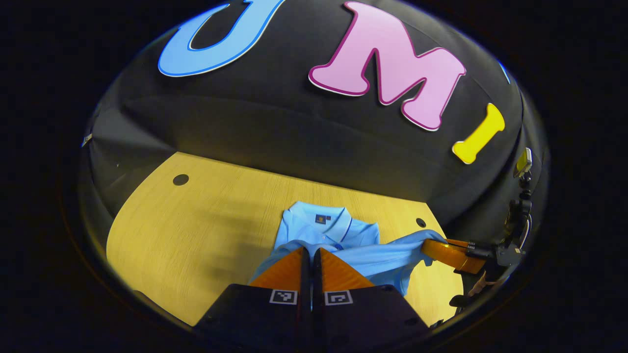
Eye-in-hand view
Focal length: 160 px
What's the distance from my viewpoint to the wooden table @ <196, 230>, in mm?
250
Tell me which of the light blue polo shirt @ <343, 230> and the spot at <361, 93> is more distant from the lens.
light blue polo shirt @ <343, 230>
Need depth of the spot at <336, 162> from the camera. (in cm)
41.3
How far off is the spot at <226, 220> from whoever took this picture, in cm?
30.3
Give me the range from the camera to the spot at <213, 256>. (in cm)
22.2
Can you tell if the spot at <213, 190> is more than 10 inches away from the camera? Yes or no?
yes
